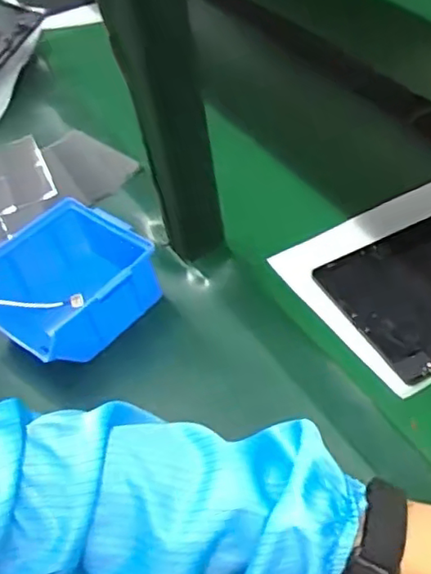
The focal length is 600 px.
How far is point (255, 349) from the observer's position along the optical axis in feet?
1.717

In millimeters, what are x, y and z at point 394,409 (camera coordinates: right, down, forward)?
(144, 99, 465)

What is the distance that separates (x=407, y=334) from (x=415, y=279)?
2.53 inches

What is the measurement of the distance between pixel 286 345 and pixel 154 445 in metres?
0.209

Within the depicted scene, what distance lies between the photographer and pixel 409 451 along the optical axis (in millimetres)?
444

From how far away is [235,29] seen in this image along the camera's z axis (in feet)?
3.091

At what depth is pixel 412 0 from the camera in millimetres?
1017

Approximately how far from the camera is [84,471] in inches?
12.26

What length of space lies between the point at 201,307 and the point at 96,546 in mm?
283

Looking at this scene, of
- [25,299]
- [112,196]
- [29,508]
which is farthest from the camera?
[112,196]

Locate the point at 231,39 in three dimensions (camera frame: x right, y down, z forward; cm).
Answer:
(2.7, -37.3, 94.4)

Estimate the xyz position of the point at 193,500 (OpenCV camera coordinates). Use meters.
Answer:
(-0.011, 0.112, 0.307)

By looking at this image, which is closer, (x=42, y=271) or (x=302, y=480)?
(x=302, y=480)

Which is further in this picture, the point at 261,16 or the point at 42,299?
the point at 261,16

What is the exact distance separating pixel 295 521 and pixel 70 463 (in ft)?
0.393

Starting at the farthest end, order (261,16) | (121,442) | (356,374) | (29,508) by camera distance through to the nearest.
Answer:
(261,16)
(356,374)
(121,442)
(29,508)

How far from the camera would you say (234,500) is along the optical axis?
0.306 meters

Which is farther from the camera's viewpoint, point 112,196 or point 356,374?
point 112,196

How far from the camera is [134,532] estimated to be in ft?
0.998

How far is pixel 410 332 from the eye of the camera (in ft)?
1.706

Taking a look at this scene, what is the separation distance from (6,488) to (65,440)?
0.039m

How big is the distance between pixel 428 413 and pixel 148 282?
26.9cm

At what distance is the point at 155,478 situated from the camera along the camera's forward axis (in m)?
0.313
